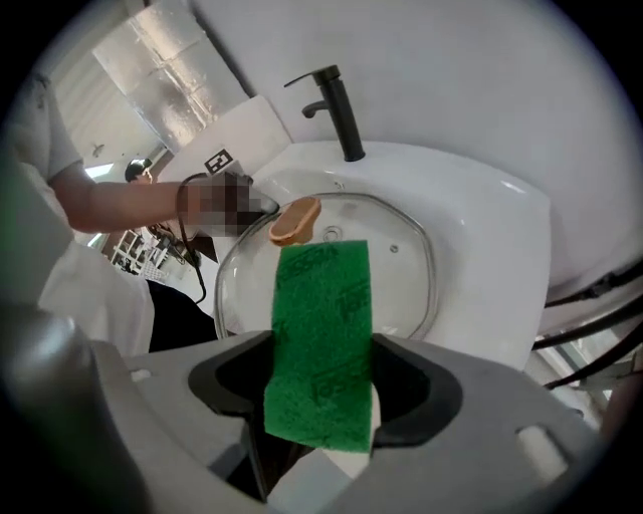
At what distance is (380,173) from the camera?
22.5cm

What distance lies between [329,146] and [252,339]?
0.444 m

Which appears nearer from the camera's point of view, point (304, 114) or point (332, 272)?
point (332, 272)

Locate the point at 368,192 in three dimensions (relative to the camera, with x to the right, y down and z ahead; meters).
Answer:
(0.079, -0.109, 0.243)

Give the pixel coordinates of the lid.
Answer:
(396, 265)

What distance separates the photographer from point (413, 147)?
217 millimetres

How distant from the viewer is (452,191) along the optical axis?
156 millimetres

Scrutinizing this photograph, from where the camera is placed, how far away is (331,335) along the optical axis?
0.095 m

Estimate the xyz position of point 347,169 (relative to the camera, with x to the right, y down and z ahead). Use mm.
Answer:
(49, -168, 268)

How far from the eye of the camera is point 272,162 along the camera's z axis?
0.497 metres

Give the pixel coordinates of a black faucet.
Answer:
[336,99]

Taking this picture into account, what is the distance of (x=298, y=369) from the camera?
0.298ft

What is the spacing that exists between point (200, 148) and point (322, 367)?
2.255 feet

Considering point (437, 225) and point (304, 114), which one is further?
point (304, 114)

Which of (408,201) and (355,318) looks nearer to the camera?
(355,318)

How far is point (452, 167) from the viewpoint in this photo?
0.547 ft

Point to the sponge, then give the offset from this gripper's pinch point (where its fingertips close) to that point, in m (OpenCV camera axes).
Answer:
(323, 330), offset (0.008, -0.002, -0.010)

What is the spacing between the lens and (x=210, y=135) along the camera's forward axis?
377 mm

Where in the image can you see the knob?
[295, 221]

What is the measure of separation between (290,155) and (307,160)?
0.433 feet

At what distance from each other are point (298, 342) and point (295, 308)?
24 mm
